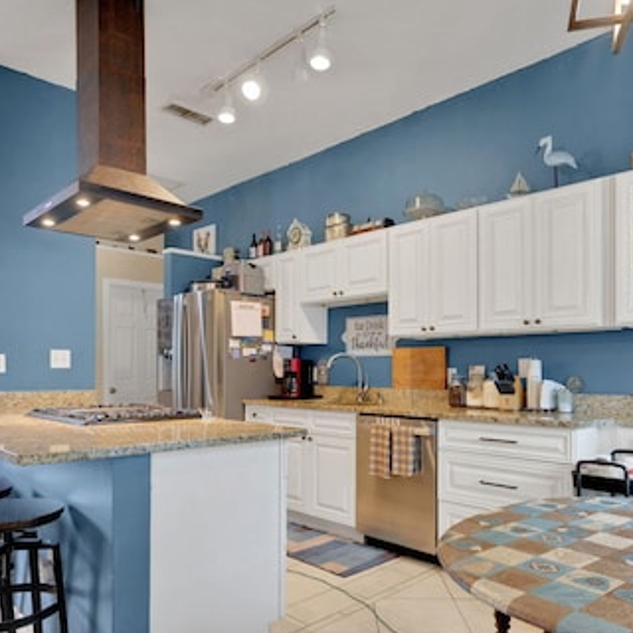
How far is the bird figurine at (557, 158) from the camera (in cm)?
323.0
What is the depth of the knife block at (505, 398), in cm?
339.7
